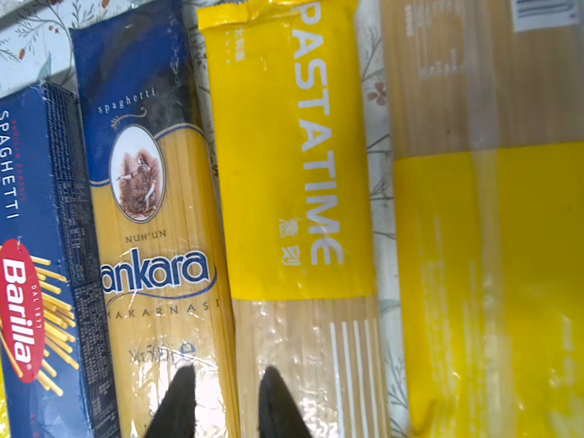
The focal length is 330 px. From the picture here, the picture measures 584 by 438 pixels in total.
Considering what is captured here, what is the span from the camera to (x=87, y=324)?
19.2cm

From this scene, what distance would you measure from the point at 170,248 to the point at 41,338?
0.319ft

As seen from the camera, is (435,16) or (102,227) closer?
(435,16)

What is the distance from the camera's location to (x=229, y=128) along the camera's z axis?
17.9cm

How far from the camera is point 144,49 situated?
18.1cm

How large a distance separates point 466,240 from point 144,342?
17.5cm

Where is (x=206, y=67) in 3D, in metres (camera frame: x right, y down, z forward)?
(-0.057, -0.093, 0.205)

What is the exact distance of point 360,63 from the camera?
0.19 m

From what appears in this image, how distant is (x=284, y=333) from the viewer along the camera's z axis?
174 mm

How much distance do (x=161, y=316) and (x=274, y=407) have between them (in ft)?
0.43

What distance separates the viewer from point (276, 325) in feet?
0.57

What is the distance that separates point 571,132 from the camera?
0.526ft

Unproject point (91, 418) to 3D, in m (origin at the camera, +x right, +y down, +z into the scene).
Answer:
(-0.121, 0.113, 0.186)

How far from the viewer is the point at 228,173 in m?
0.18

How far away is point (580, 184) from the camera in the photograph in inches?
6.28

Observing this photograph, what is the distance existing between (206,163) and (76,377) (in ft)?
0.48

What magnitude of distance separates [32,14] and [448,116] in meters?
0.30

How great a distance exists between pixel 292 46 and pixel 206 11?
0.193 feet

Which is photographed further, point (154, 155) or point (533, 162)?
point (154, 155)

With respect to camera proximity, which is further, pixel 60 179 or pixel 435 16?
pixel 60 179

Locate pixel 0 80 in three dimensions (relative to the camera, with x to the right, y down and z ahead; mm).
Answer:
(-237, -106, 224)
